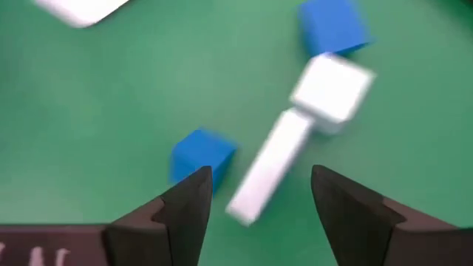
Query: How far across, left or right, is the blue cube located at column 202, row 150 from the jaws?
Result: 3.1 cm left, approximately.
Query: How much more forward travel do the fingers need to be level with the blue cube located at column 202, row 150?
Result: Looks like 3.3 cm.
